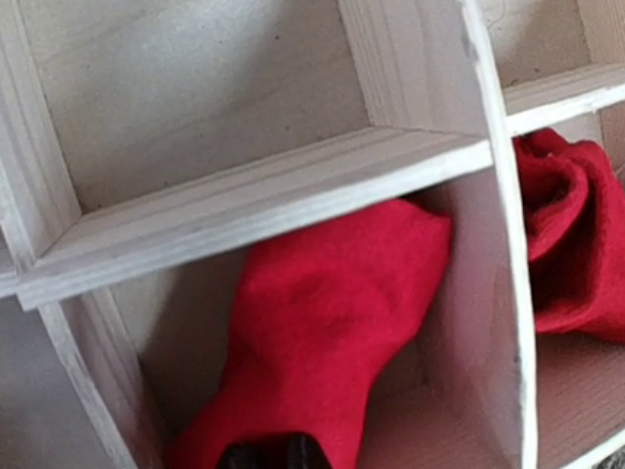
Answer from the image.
**Pixel column 289, row 214 vs pixel column 470, row 440, which is nearer the lens?**
pixel column 289, row 214

**Pick the farther one: pixel column 619, row 32 or pixel column 0, row 0.**
pixel column 619, row 32

**Give me the range from the camera to pixel column 161, row 104.**
10.6 cm

**Distance, pixel column 289, row 214 to pixel column 161, row 104?**
5.7 cm

